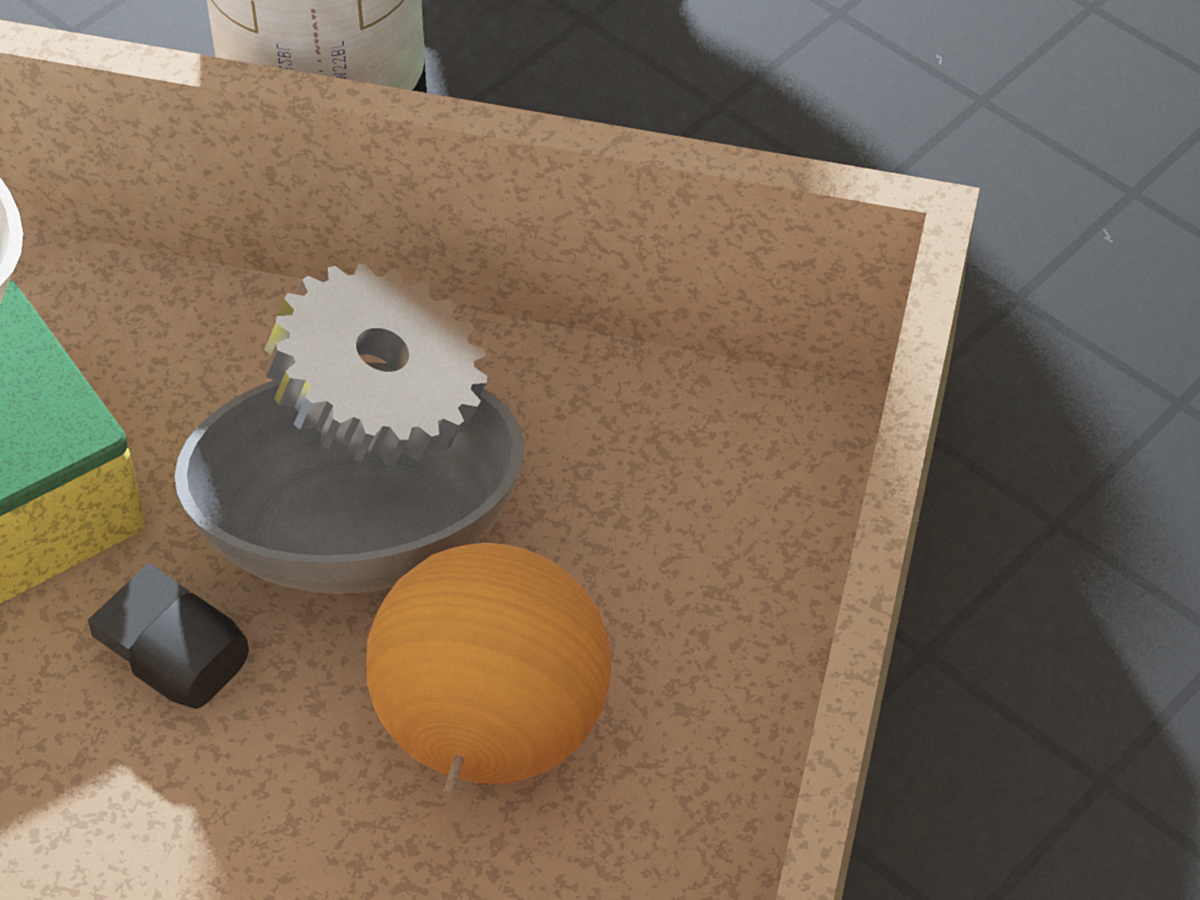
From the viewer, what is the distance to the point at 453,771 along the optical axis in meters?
0.627

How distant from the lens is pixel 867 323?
2.366ft

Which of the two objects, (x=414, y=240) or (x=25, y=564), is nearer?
(x=25, y=564)

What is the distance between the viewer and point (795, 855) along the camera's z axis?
0.567 meters

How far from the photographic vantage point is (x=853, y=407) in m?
0.735

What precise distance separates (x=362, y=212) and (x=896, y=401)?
0.571 ft

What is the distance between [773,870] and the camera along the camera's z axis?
646 mm

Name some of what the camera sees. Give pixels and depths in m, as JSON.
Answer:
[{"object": "bowl", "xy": [340, 496], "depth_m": 0.709}, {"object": "gear", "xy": [362, 393], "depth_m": 0.680}]

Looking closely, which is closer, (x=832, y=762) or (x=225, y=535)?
(x=832, y=762)

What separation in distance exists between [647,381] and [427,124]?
3.85 inches

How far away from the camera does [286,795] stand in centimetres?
65.9

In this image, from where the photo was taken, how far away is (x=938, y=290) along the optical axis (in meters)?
0.666

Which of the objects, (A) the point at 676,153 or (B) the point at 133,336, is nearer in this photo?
(A) the point at 676,153

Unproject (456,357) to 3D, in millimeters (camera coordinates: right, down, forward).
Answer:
(-38, -24, 699)

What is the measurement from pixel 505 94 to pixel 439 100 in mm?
109

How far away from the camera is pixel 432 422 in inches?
26.87

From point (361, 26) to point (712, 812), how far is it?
236 millimetres

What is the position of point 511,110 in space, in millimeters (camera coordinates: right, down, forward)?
(-24, -91, 705)
